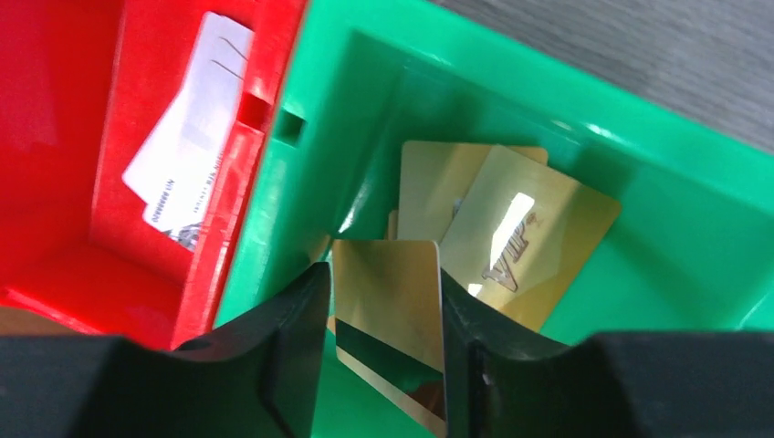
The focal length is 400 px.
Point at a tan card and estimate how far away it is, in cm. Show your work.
Position in the image: (533, 219)
Endpoints: (462, 203), (580, 268)
Size in the image = √((580 - 462)² + (268 - 203)²) = 135 px
Physical size ≈ 5.2 cm
Distance from the camera = focal length × physical size / size in the image = 400 × 5.2 / 135 = 15.4 cm
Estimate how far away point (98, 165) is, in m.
0.188
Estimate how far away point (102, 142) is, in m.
0.184
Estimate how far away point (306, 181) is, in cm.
10.1
